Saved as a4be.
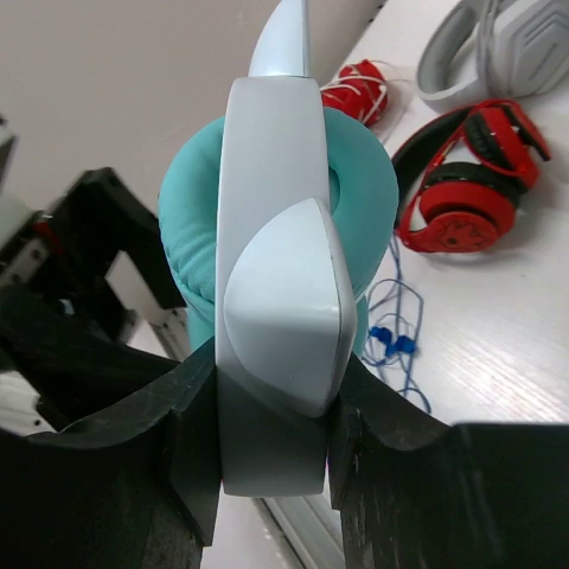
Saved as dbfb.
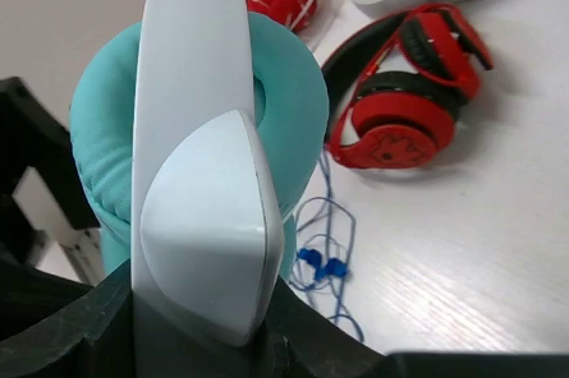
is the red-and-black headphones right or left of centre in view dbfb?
Right.
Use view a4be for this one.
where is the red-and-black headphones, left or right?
Right.
